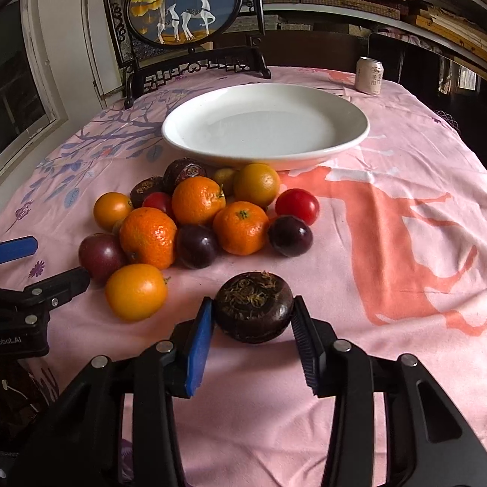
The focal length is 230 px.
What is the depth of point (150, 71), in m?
0.450
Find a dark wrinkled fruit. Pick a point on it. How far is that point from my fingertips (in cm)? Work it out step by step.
Where the fingertips would meet: pixel (256, 308), depth ~ 12.9 cm
Dark wrinkled fruit: pixel (253, 306), depth ~ 10.2 cm
Ahead = object depth - fingertip depth = 10.2 - 12.9 = -2.7 cm
Right of the fingertips ~ -0.1 cm
Down from the fingertips ~ -0.8 cm
Straight-line distance = sqrt(ahead**2 + right**2 + down**2) = sqrt((-2.7)**2 + (-0.1)**2 + (-0.8)**2) = 2.8 cm
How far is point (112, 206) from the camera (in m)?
0.167
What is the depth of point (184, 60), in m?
0.453
